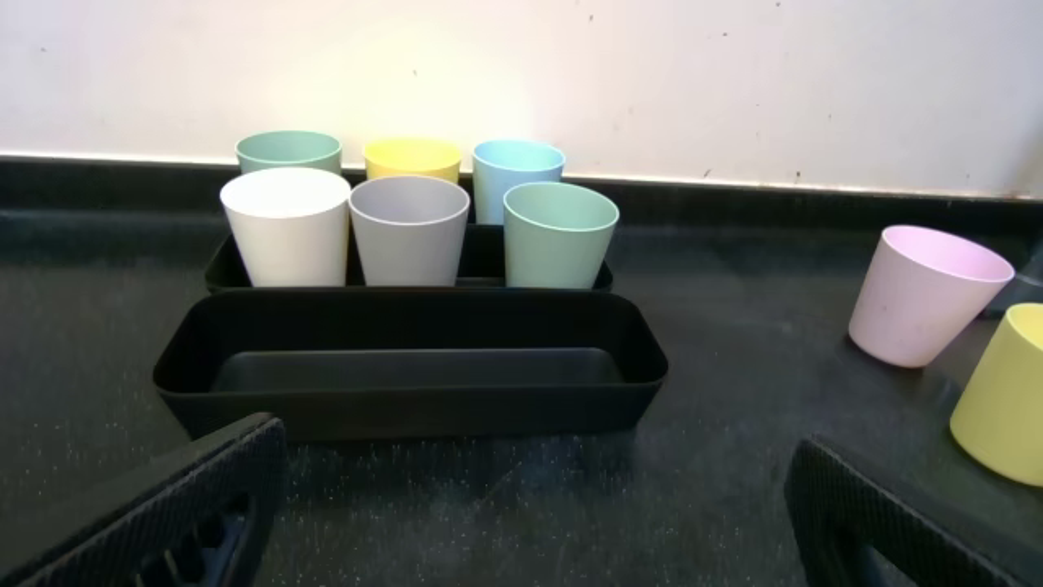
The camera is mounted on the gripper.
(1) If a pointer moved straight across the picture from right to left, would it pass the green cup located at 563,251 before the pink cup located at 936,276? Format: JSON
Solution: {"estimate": "no"}
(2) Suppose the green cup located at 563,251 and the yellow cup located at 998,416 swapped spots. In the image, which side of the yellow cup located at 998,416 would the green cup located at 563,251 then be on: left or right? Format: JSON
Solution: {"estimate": "right"}
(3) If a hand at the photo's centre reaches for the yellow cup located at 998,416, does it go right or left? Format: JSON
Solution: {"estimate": "right"}
